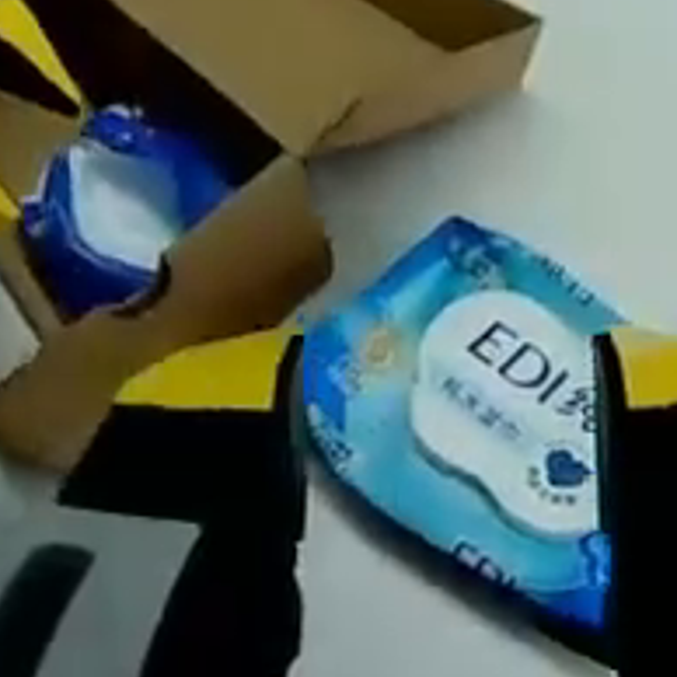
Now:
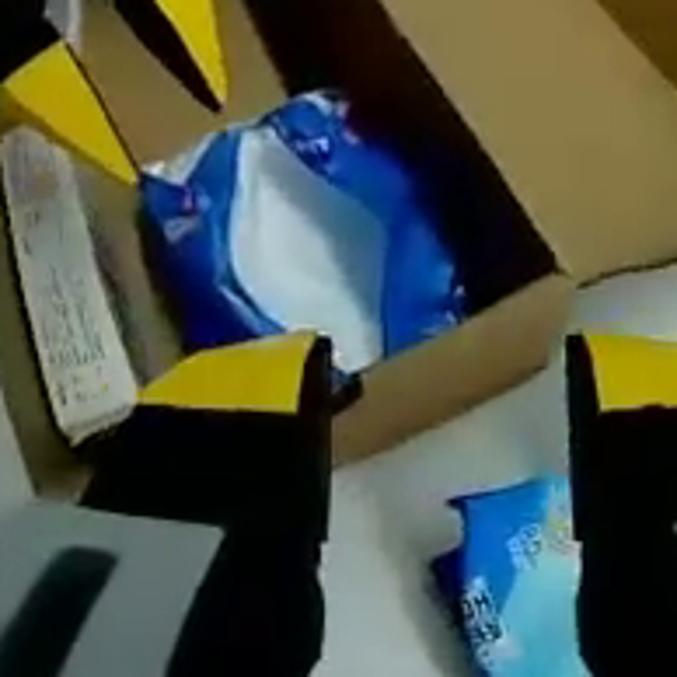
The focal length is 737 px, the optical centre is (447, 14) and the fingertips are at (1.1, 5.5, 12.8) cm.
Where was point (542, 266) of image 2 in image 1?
[274, 155]
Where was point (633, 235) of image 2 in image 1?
[347, 121]
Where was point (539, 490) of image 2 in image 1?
[337, 323]
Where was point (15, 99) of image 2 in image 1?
out of view
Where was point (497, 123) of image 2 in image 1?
[231, 75]
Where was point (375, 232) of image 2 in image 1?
[172, 180]
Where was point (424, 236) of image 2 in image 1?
[204, 170]
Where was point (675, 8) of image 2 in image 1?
out of view
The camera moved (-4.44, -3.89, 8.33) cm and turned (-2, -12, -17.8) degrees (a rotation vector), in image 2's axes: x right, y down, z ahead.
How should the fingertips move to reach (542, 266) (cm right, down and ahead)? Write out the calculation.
In image 1: (274, 155)
Lens distortion: small
With the camera's turn undone = (274, 155) rotated by (2, 12, 17.8) degrees = (400, 91)
Parallax in y = 91 - 266 = -175 px
Pixels from centre = 91 - 14 = 77 px
Depth = (focal length * move down - pixels from centre * move ahead) / parallax = (737 * (-3.89) - 77 * 8.33) / (-175) = (-2866.93 - 641.41) / (-175) = -3508.34 / (-175) = 20.0 cm
Right of the camera: about 2.7 cm
Down from the camera: about 7.2 cm
Offset = (right, down, depth) - fingertips = (2.7, 7.2, 20.0) - (1.1, 5.5, 12.8) = (1.6, 1.7, 7.2) cm
Between the fingers? no
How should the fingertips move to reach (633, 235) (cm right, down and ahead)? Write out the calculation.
In image 1: (347, 121)
Lens distortion: too large to triangulate
Depth by eye: about 21.4 cm
Right of the camera: about 5.7 cm
Down from the camera: about 6.8 cm
Offset = (right, down, depth) - fingertips = (5.7, 6.8, 21.4) - (1.1, 5.5, 12.8) = (4.6, 1.3, 8.6) cm
Between the fingers? no
